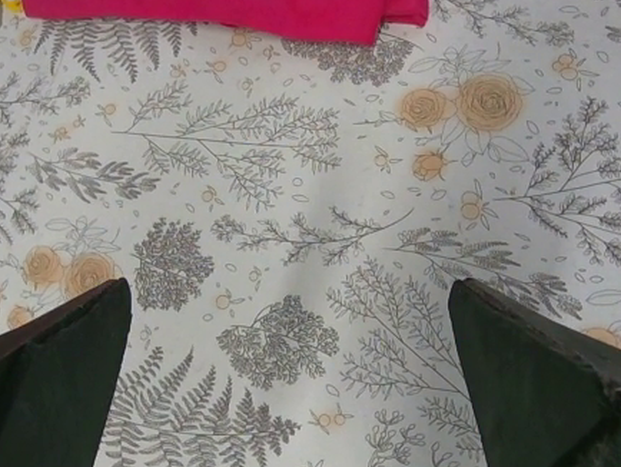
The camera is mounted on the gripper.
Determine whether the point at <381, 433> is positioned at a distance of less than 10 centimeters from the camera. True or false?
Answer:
false
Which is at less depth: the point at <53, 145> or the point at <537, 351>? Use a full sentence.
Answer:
Between the point at <53, 145> and the point at <537, 351>, the one closer to the camera is the point at <537, 351>.
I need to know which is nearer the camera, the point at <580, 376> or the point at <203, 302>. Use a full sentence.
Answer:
Of the two, the point at <580, 376> and the point at <203, 302>, the one nearest the camera is the point at <580, 376>.
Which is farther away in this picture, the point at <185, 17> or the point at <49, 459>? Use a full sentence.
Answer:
Of the two, the point at <185, 17> and the point at <49, 459>, the farther is the point at <185, 17>.
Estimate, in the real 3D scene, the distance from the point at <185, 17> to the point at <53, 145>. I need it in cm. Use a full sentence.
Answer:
Measured point to point, the point at <185, 17> and the point at <53, 145> are 13.6 centimeters apart.
